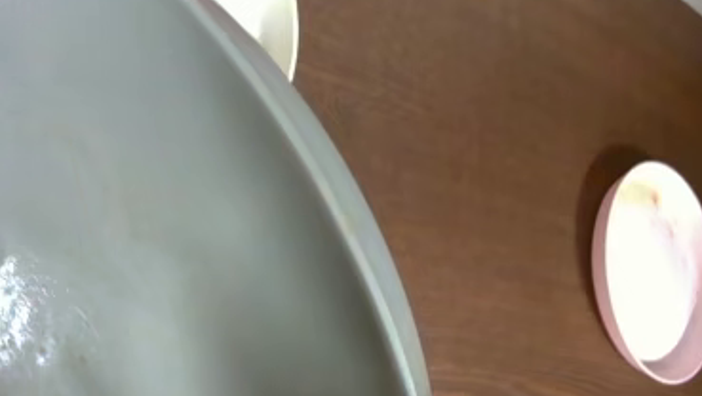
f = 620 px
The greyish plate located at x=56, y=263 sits 0.137 m from the camera.
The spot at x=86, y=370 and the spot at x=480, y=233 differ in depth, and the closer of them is the spot at x=86, y=370.
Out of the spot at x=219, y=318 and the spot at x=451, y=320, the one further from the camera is the spot at x=451, y=320.
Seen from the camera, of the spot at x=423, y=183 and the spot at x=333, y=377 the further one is the spot at x=423, y=183.
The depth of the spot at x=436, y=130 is 0.396 m.
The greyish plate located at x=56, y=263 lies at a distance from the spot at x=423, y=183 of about 0.268 m.
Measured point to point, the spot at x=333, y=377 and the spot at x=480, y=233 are 0.301 m apart.
